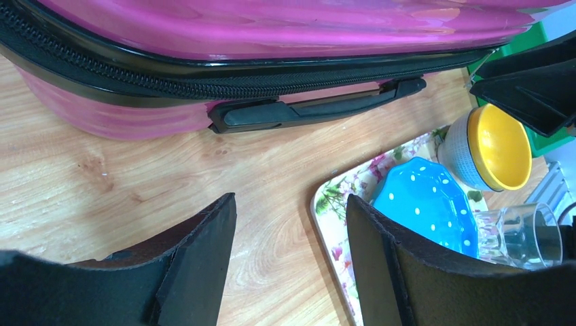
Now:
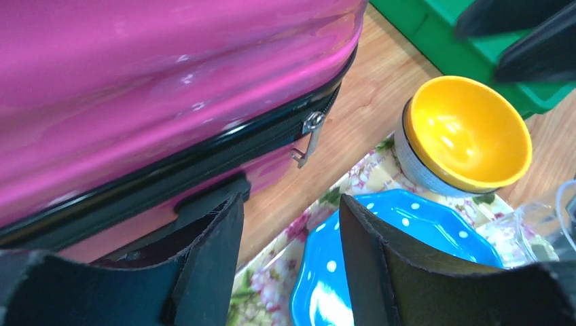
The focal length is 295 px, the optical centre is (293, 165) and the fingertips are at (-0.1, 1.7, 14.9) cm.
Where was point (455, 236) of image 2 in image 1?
[458, 211]
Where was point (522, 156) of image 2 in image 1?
[524, 175]
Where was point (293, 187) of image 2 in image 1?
[374, 133]
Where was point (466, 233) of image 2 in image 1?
[466, 211]
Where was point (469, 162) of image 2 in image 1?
[494, 165]
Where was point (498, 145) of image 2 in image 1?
[511, 163]
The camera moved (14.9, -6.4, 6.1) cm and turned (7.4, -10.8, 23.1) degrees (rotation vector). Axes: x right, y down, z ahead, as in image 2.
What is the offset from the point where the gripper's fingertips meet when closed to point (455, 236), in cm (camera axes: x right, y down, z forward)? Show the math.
Same point in image 1: (458, 211)
Lens distortion: small
With the camera's turn undone = (458, 211) rotated by (-7.4, 10.8, -23.1) degrees = (557, 167)
Disparity in x = 557 - 455 = 102 px
Pixels from centre = 557 - 293 = 264 px
Depth = (focal length * move right - pixels from centre * move ahead) / disparity = (295 * 14.9 - 264 * 6.1) / 102 = (4395.5 - 1610.4) / 102 = 2785.1 / 102 = 27.3 cm
Right of the camera ~ 15.1 cm
Down from the camera ~ 6.7 cm
From the fingertips = (right, down, depth) - fingertips = (15.1, 6.7, 27.3) - (-0.1, 1.7, 14.9) = (15.2, 5.0, 12.4) cm
If I closed now, would that point be between the fingertips? no
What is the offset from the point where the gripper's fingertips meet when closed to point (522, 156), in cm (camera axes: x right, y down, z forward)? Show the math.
Same point in image 1: (524, 175)
Lens distortion: small
With the camera's turn undone = (524, 175) rotated by (-7.4, 10.8, -23.1) degrees = (616, 97)
Disparity in x = 616 - 522 = 94 px
Pixels from centre = 616 - 293 = 323 px
Depth = (focal length * move right - pixels from centre * move ahead) / disparity = (295 * 14.9 - 323 * 6.1) / 94 = (4395.5 - 1970.3) / 94 = 2425.2 / 94 = 25.8 cm
Right of the camera ~ 20.4 cm
Down from the camera ~ -0.8 cm
From the fingertips = (right, down, depth) - fingertips = (20.4, -0.8, 25.8) - (-0.1, 1.7, 14.9) = (20.5, -2.5, 10.9) cm
If I closed now, would that point be between the fingertips? no
